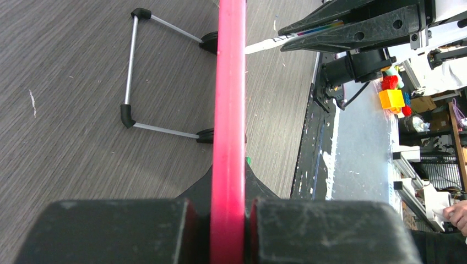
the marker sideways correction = 46 millimeters to the right
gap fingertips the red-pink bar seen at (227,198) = 91 millimeters
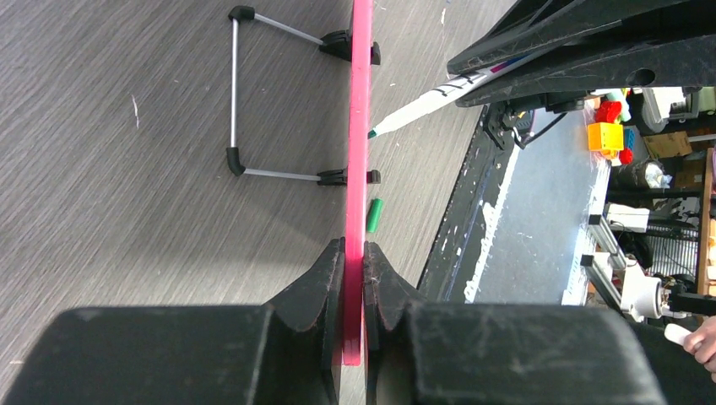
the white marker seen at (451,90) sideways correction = 50 millimeters to the right
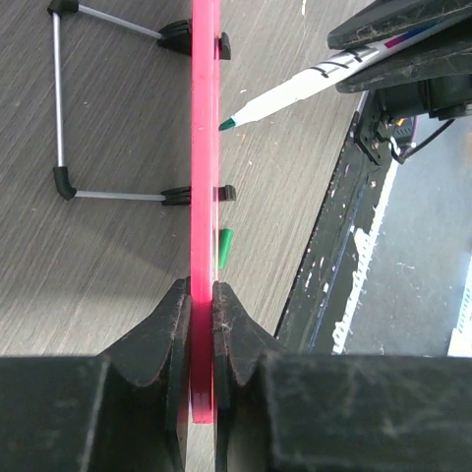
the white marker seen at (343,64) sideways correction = 56 millimeters to the right
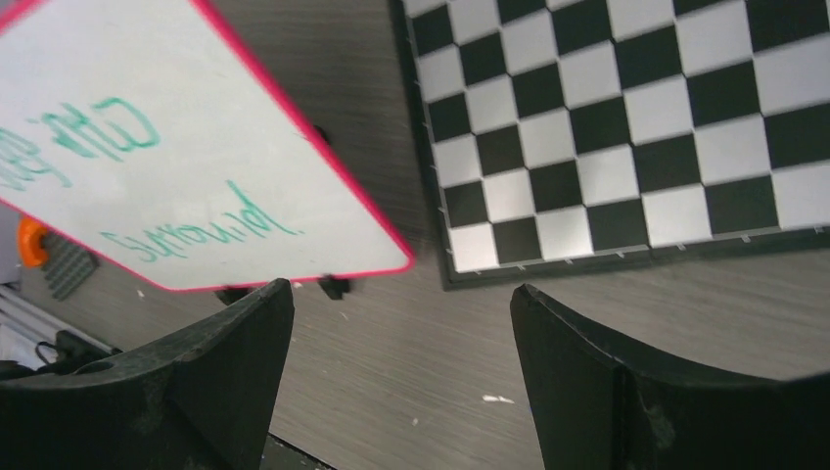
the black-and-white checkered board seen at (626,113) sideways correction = 151 millimeters to the right
